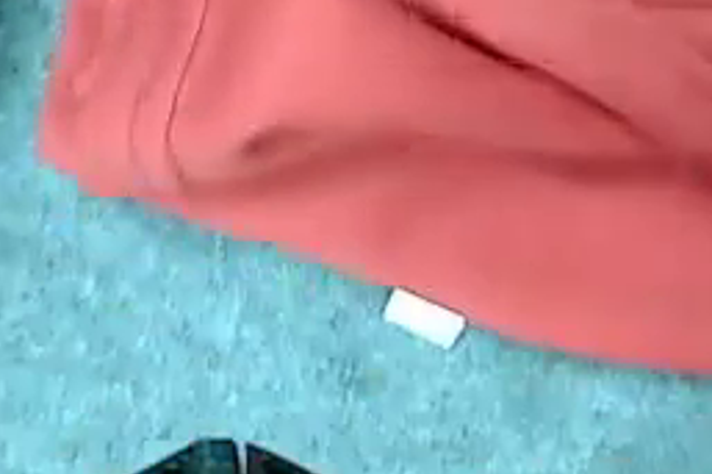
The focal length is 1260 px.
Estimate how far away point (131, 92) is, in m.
0.21
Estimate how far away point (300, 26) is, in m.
0.20
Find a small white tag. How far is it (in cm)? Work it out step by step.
Pixel: (416, 314)
Endpoints: (389, 304), (460, 335)
Size in the image = √((460 − 389)² + (335 − 304)²) = 77 px
Real size ≈ 1.5 cm
Depth = focal length × real size ÷ size in the image = 1260 × 1.5 ÷ 77 = 24.5 cm
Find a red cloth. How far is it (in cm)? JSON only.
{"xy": [638, 1], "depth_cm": 22.0}
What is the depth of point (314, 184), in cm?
21.9
